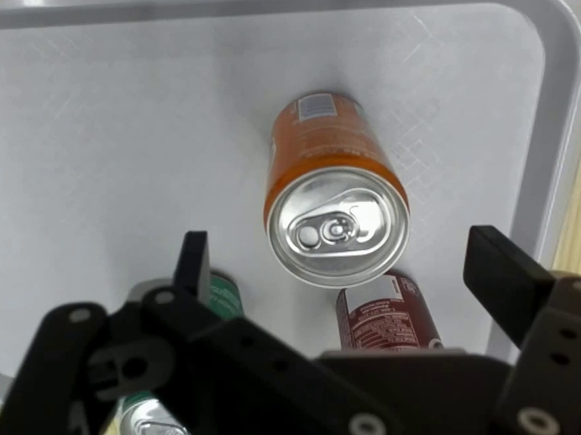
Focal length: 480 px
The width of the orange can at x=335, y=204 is 0.052 m.
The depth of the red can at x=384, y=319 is 0.267 m.
